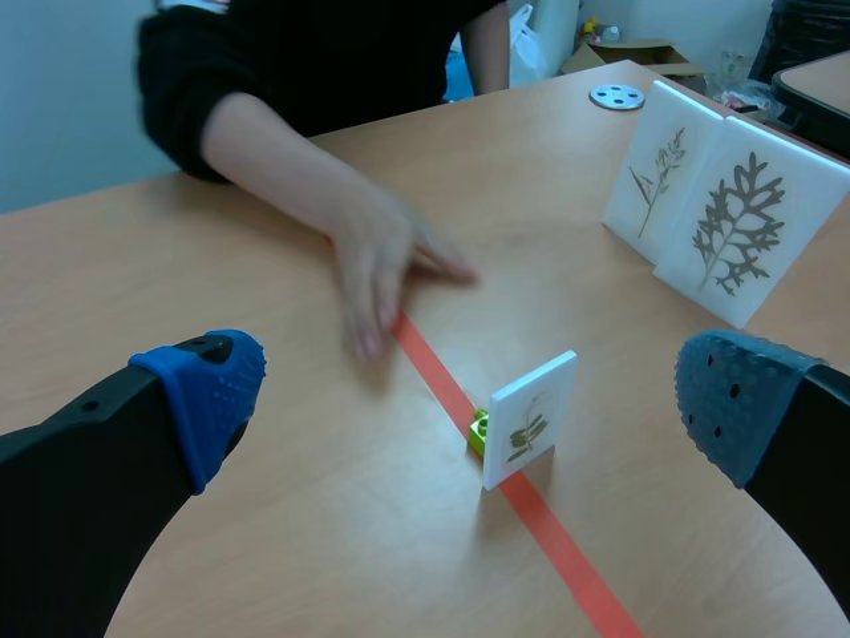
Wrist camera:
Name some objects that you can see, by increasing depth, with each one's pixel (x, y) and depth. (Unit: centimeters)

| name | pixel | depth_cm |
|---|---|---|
| white card with leaf | [527, 416] | 30.7 |
| green toy block | [477, 432] | 34.7 |
| white card with leaf | [760, 197] | 37.5 |
| white card with leaf | [672, 141] | 42.5 |
| white disc with holes | [612, 96] | 71.8 |
| white plastic bag | [527, 64] | 186.7 |
| cardboard box | [660, 56] | 209.5 |

